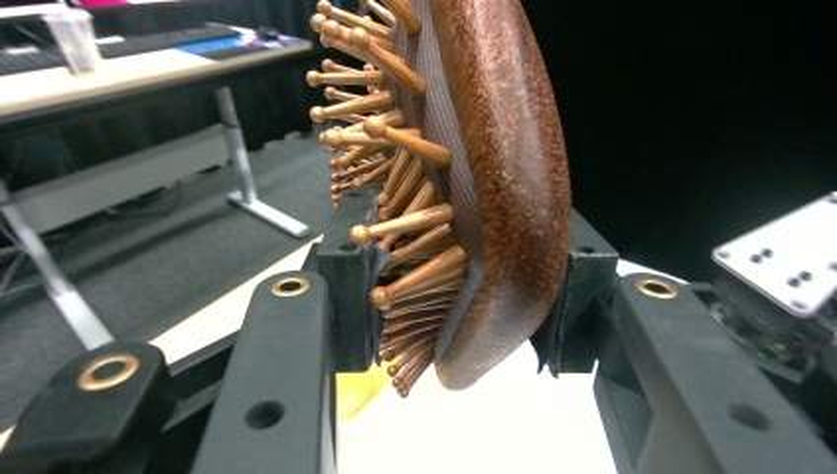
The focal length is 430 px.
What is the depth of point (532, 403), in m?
0.395
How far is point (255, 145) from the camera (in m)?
2.366
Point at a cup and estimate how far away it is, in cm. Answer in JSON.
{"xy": [72, 22], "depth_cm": 97.0}
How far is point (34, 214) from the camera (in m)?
1.324
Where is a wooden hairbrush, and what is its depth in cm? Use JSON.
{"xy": [449, 135], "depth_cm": 7.9}
